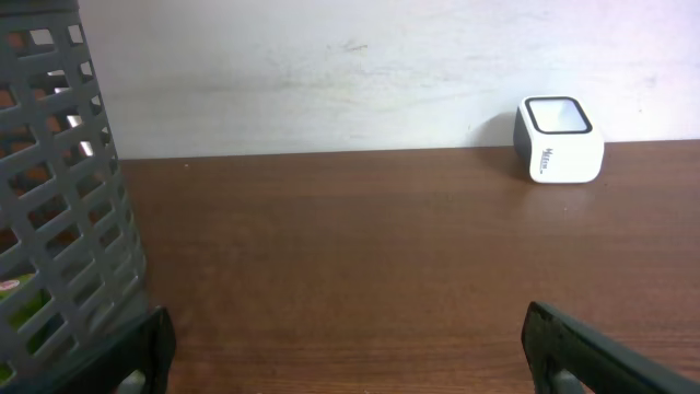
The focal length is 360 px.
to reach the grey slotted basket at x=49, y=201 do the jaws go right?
No.

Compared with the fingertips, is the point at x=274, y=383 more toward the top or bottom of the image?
Bottom.

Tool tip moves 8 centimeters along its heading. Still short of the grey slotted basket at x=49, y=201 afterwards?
Yes.

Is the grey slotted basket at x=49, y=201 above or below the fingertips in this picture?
Above.

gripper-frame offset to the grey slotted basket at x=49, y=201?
Left by 19.9 centimeters, then down by 3.2 centimeters, then forward by 13.6 centimeters.

